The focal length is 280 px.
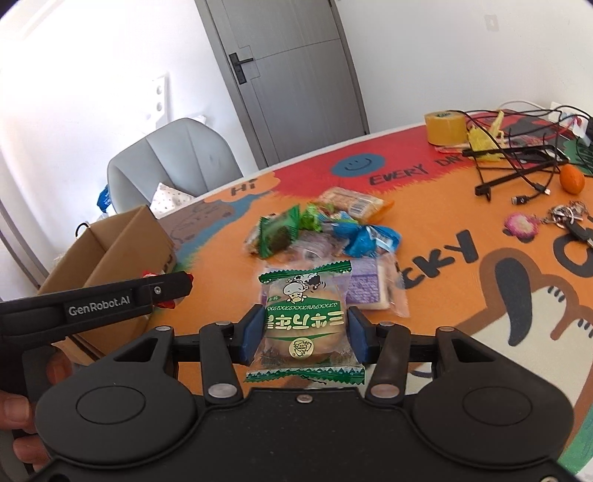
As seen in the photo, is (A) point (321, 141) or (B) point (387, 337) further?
(A) point (321, 141)

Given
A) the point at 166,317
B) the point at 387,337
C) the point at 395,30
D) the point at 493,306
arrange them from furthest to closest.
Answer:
1. the point at 395,30
2. the point at 166,317
3. the point at 493,306
4. the point at 387,337

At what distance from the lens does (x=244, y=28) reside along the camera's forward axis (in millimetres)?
1363

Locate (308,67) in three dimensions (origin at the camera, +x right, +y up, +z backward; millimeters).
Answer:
(25, 1195, -1600)

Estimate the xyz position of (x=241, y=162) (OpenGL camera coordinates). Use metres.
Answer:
(-0.455, 0.597, -1.921)

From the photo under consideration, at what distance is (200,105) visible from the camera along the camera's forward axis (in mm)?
1611

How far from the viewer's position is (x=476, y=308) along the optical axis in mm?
192

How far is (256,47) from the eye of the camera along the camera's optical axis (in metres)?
1.458

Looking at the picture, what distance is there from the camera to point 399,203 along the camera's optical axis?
1.091 feet

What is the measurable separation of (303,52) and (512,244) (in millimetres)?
1845

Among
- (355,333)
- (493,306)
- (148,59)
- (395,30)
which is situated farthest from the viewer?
(148,59)

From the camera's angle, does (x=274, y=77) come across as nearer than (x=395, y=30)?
No

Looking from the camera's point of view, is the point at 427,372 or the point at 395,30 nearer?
the point at 427,372

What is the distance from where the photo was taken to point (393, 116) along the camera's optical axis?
4.684 ft

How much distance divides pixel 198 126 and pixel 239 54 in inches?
39.54

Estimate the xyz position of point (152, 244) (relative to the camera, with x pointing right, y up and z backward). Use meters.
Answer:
(-0.194, 0.000, -0.316)

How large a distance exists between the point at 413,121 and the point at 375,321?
1.316m

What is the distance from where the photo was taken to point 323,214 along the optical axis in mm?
291

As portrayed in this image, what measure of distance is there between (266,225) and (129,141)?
6.314 feet

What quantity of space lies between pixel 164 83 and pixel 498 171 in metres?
1.888

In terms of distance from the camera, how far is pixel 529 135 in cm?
34.6

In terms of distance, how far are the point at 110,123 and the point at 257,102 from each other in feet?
3.642

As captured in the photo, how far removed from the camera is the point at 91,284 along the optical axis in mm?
216
